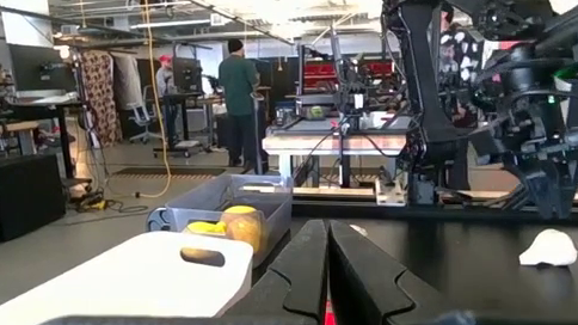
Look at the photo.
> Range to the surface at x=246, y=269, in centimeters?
about 36.4cm
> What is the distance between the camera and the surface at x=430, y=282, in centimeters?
about 45.6cm
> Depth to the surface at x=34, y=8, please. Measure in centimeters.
about 480.0cm
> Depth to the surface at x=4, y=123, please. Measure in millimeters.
about 3256mm
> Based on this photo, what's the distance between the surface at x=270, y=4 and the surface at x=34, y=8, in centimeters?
about 291.0cm
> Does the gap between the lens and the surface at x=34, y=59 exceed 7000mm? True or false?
false
